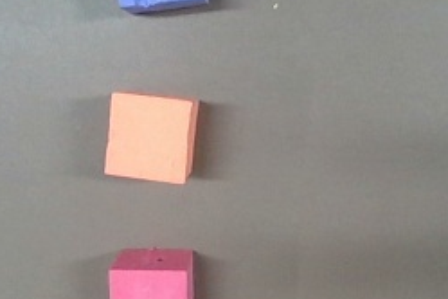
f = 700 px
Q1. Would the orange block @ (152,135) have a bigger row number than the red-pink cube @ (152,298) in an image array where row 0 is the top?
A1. no

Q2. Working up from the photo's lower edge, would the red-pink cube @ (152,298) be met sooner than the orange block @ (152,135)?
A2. yes

